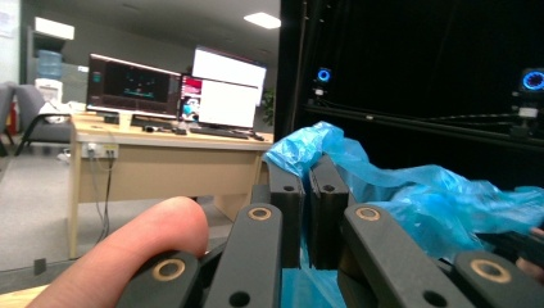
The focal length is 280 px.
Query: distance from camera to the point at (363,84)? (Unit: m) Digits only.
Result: 1.44
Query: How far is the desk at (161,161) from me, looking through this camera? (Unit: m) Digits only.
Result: 1.73
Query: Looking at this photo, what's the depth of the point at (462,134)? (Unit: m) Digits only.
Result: 1.05
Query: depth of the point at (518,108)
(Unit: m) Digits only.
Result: 0.97
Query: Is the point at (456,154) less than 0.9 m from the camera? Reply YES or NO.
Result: NO
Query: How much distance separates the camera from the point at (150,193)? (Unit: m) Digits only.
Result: 1.74
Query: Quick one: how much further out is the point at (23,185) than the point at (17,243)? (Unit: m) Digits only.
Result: 0.76
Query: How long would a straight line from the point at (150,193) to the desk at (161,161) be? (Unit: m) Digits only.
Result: 0.21
